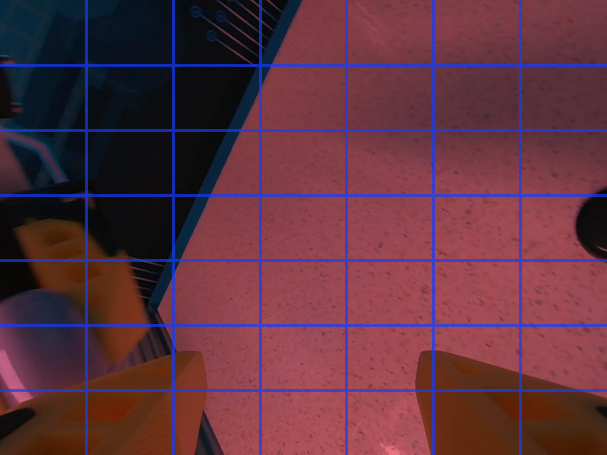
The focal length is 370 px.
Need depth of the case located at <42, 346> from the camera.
0.090 meters

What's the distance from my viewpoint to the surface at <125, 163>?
0.640 meters

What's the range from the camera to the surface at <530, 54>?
0.297 meters

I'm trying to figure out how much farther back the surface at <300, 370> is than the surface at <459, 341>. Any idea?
0.106 meters

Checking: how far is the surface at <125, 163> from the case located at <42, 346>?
0.620 meters

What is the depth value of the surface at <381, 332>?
0.321 meters

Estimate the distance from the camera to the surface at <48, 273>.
0.123 meters

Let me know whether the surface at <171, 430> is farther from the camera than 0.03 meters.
yes

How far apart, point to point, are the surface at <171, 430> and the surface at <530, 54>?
0.357 meters

